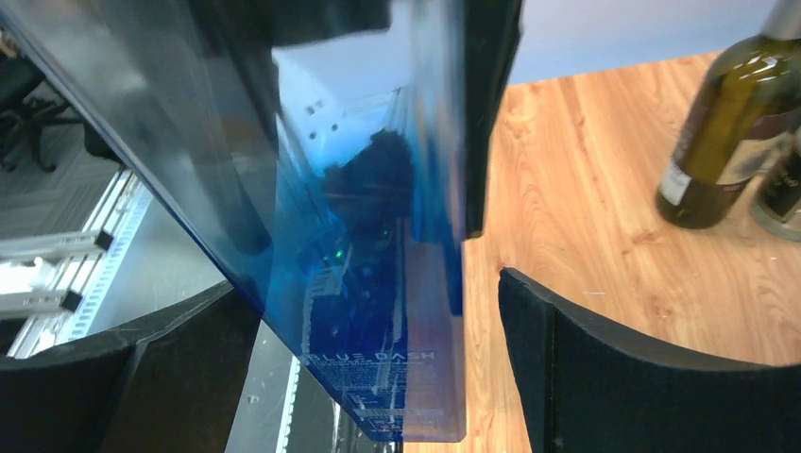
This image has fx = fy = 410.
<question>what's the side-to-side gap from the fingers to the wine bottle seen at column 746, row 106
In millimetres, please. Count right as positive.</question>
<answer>+294</answer>
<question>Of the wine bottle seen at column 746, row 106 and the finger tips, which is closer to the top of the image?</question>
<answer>the wine bottle seen at column 746, row 106</answer>
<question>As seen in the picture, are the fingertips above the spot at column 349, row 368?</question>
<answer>yes</answer>
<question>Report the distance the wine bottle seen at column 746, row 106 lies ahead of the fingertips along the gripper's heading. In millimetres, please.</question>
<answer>208</answer>
